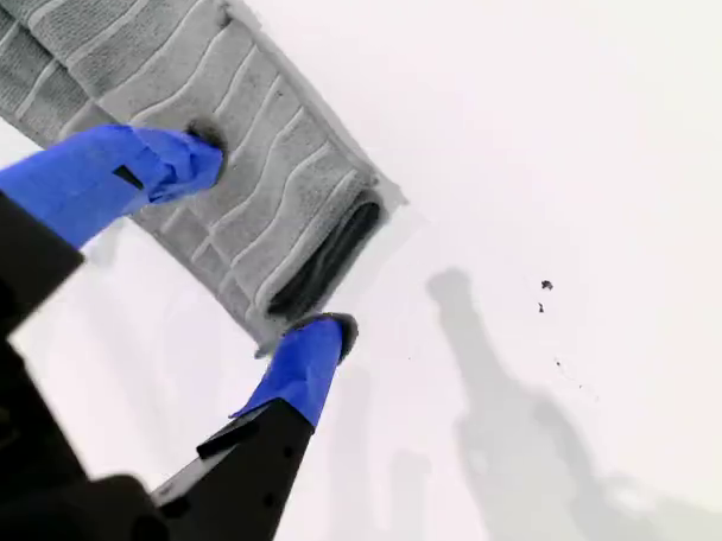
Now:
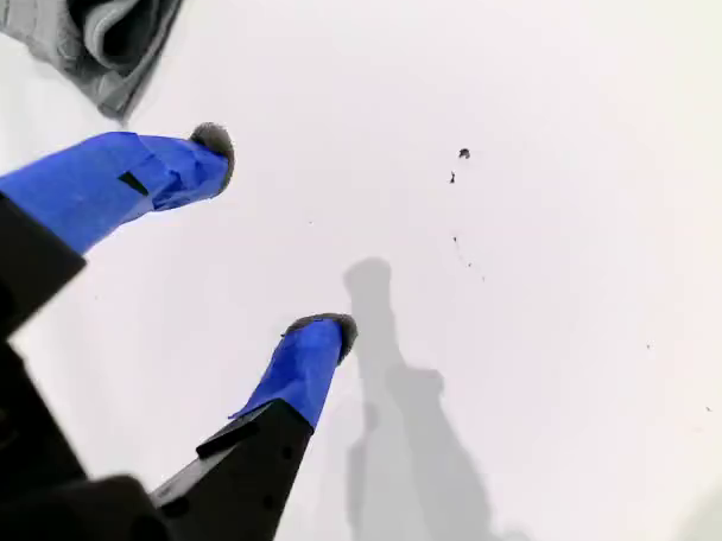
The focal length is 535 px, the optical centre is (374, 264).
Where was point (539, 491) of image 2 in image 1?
out of view
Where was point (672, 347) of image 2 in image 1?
out of view
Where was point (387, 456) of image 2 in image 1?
out of view
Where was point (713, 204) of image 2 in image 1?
out of view
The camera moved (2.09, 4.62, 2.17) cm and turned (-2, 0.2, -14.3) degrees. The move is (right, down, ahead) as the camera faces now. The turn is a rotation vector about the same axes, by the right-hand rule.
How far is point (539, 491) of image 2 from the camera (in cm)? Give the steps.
In image 1: out of view, so can't triangulate
Estimated depth ≈ 15.3 cm
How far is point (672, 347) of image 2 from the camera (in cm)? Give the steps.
In image 1: out of view, so can't triangulate
Estimated depth ≈ 13.8 cm
